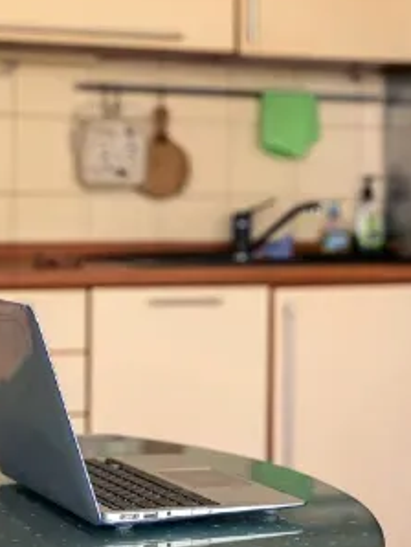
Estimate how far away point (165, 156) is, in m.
3.746
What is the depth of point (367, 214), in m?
3.967
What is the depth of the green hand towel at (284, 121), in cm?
388.1
